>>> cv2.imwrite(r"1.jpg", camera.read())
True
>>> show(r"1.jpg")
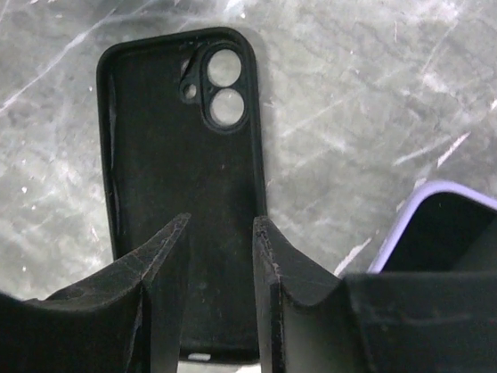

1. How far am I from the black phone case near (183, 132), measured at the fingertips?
roughly 5.4 cm
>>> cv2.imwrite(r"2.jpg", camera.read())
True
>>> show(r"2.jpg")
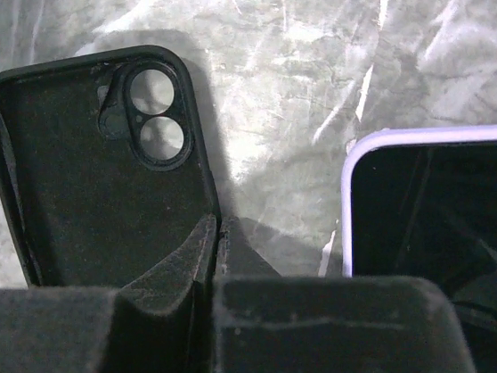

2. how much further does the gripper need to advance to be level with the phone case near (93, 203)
roughly 1.9 cm
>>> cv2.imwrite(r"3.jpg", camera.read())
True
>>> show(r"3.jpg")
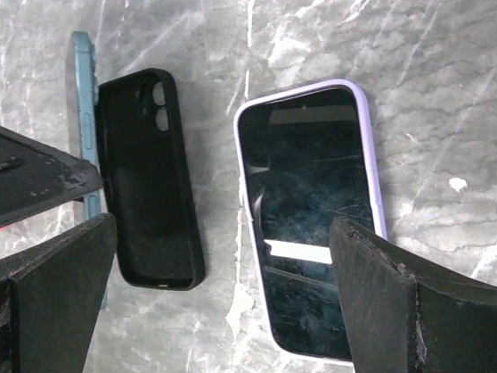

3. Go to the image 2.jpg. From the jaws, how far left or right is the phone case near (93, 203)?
left by 5.9 cm
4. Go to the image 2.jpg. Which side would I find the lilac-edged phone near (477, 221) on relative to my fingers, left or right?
right
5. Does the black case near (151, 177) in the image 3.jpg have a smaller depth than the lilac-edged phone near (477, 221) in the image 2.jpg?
no
